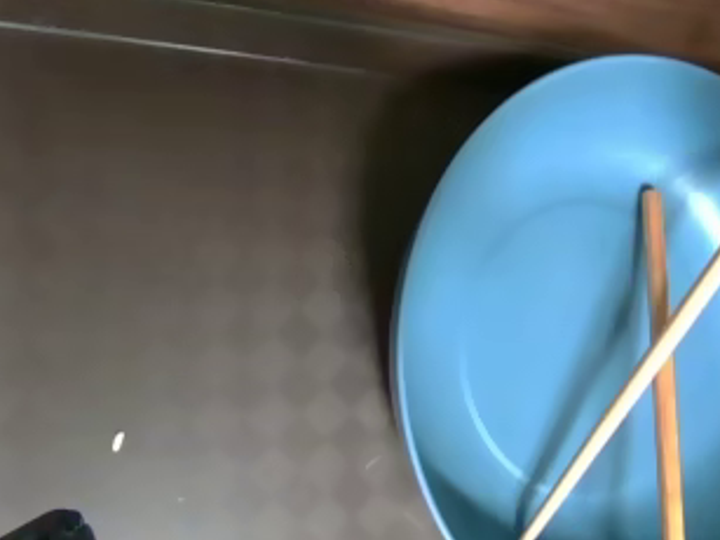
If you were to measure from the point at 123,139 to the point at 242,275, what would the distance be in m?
0.056

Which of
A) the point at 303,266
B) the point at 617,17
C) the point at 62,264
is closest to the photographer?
the point at 62,264

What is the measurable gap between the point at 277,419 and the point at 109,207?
0.279ft

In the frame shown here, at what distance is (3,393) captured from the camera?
0.231 m

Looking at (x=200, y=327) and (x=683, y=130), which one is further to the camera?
(x=683, y=130)

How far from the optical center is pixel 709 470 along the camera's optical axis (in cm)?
29.4

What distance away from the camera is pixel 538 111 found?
0.825 ft

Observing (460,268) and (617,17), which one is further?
(617,17)

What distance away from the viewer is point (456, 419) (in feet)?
0.877

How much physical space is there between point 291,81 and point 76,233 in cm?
8.6

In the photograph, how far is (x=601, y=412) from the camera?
29.1 centimetres

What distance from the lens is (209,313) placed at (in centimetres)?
25.1

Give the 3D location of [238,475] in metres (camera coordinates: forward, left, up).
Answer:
(0.249, 0.038, -0.066)

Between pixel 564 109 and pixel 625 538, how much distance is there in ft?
0.539

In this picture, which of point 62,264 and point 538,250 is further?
point 538,250

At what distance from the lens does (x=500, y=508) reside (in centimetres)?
27.0

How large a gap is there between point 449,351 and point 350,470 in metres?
0.053

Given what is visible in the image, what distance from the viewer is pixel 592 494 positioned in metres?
0.286

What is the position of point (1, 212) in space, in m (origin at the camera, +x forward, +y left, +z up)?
(0.235, 0.104, 0.017)

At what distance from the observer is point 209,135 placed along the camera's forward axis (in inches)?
10.05

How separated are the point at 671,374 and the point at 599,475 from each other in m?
0.052

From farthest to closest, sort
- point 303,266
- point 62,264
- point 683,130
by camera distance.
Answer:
point 683,130, point 303,266, point 62,264

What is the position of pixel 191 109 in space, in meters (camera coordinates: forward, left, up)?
(0.254, 0.053, 0.052)
